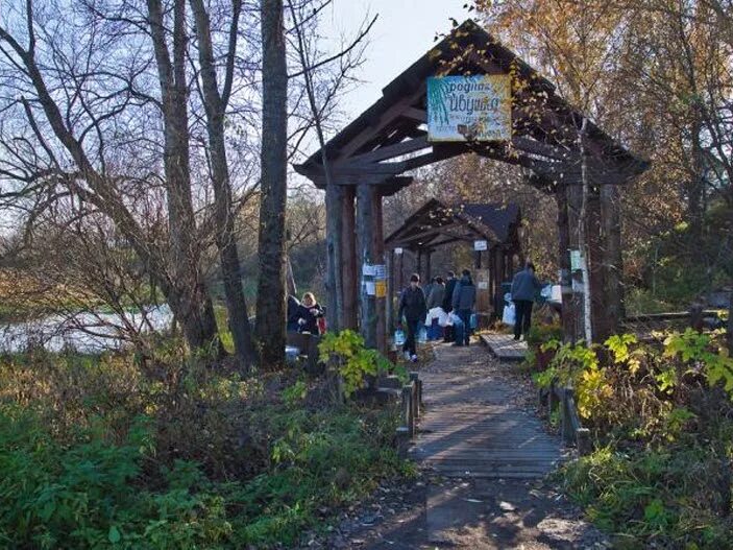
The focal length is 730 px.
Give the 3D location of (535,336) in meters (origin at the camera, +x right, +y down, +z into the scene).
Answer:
(3.09, 1.13, 13.31)

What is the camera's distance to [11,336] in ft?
24.9

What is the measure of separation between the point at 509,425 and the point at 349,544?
11.5 feet

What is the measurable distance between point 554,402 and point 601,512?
114 inches

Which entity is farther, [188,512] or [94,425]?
[94,425]

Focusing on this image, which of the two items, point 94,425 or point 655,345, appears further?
point 655,345

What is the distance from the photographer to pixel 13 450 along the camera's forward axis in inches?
221

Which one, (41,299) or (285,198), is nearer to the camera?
(41,299)

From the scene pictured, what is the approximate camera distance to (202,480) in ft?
19.1

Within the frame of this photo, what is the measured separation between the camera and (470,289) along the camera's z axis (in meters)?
16.4

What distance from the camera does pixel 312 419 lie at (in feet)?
24.7

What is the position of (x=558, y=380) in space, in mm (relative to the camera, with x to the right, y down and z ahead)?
(2121, 1164, 8034)

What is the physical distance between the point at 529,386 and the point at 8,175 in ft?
32.0

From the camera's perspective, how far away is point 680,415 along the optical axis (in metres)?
6.46

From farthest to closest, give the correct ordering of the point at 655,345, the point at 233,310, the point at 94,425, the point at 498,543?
the point at 233,310 > the point at 655,345 > the point at 94,425 > the point at 498,543

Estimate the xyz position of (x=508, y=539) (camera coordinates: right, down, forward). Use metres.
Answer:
(0.98, 1.82, 5.02)

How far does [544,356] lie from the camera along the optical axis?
10.9 m

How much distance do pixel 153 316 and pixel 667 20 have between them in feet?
21.5

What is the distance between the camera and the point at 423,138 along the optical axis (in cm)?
928

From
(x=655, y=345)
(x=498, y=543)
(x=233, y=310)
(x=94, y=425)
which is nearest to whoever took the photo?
(x=498, y=543)

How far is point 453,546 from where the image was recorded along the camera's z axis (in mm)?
4905

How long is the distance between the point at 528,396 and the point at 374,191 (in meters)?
3.50

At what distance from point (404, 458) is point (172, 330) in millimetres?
2724
